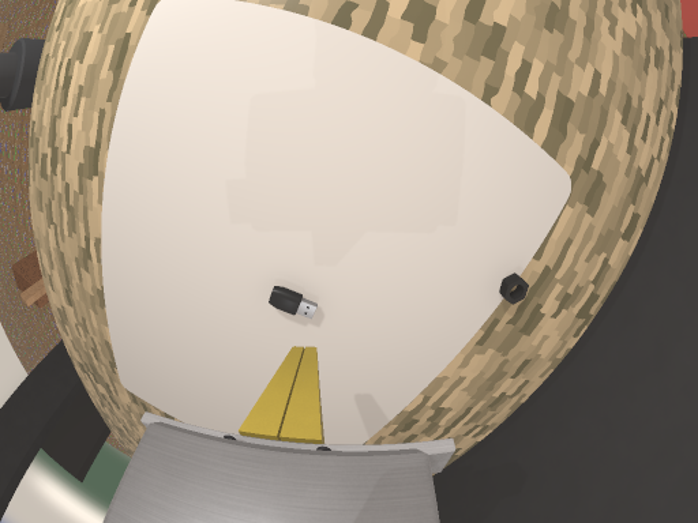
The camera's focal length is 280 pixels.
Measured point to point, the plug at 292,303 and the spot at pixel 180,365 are 17.0 centimetres apart.
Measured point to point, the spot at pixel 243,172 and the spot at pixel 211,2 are 12.6 centimetres apart.
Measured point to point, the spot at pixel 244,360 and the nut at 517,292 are 23.5 centimetres apart.
